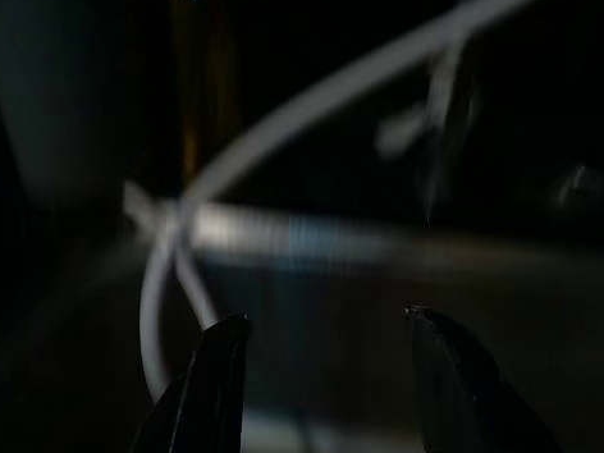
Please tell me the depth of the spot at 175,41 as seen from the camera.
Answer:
39.5 centimetres
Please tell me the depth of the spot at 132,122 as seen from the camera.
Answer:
42.1 centimetres
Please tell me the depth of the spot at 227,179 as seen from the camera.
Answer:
30.3 centimetres
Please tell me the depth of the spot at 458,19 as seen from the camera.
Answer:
29.7 centimetres
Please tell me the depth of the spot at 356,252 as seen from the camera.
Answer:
41.0 centimetres
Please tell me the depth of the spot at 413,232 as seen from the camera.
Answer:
41.9 centimetres
